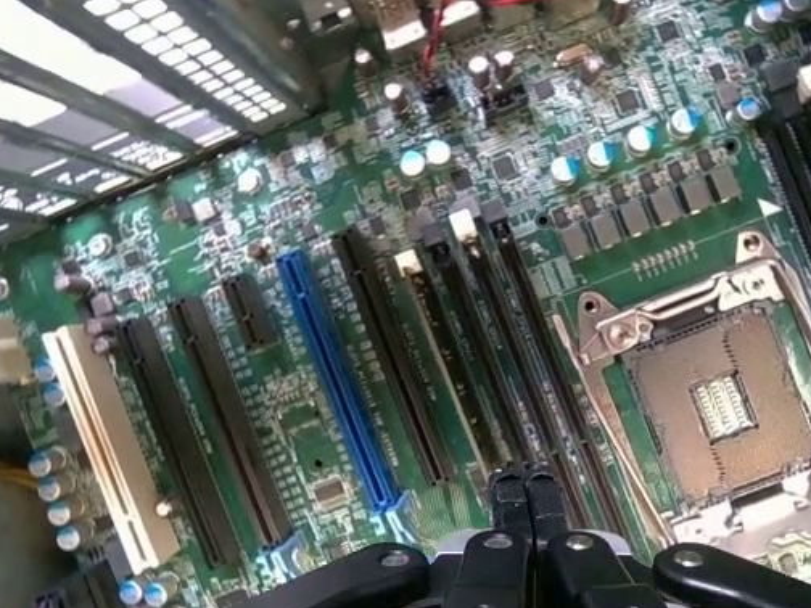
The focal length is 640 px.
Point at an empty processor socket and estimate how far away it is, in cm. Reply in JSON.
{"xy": [724, 404], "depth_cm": 21.1}
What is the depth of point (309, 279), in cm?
21.2
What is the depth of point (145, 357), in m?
0.21
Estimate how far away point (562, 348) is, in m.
0.21
